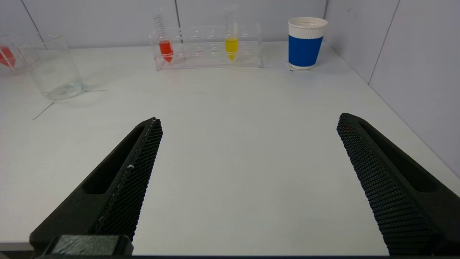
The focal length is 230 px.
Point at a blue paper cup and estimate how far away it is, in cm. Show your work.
Location: (307, 27)
Endpoints: (307, 17), (307, 69)
Span in the image = 69 - 17 = 52 px
Actual span ≈ 10.7 cm
Distance from the camera = focal length · actual span / span in the image = 230 · 10.7 / 52 = 47.3 cm
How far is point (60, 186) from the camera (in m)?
0.273
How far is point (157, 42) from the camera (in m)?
0.530
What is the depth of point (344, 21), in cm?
53.3
